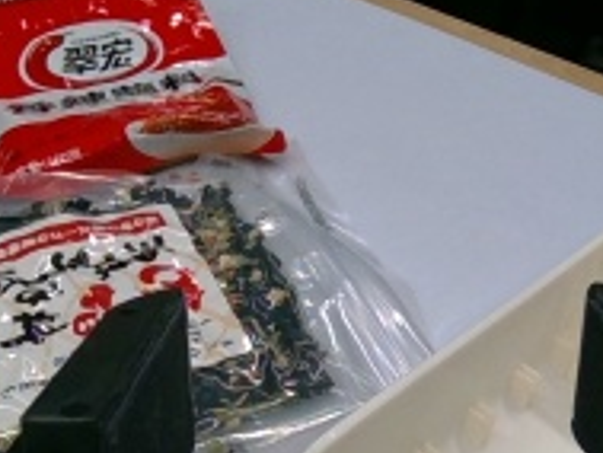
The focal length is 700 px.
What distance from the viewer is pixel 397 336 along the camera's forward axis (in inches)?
10.16

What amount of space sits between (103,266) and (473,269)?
0.515 ft

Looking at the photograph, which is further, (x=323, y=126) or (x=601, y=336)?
(x=323, y=126)

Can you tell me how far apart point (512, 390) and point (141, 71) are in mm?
307

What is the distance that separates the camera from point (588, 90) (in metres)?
0.486

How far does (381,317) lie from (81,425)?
20.7 centimetres

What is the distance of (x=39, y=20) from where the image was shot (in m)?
0.461

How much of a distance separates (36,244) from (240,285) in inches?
3.32

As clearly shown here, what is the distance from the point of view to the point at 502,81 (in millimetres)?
459

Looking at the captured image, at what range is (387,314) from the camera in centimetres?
26.8

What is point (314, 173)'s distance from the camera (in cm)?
36.2

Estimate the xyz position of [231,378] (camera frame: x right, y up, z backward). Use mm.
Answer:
(-24, -52, -234)

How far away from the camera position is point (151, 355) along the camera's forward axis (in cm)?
8.1

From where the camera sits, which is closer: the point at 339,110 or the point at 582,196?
the point at 582,196

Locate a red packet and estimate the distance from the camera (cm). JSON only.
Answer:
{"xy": [94, 74], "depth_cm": 43.5}

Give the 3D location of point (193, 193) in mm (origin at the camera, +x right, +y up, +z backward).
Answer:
(-50, 15, -327)

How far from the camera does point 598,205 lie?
0.348m

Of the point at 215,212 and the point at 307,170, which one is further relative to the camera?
the point at 307,170
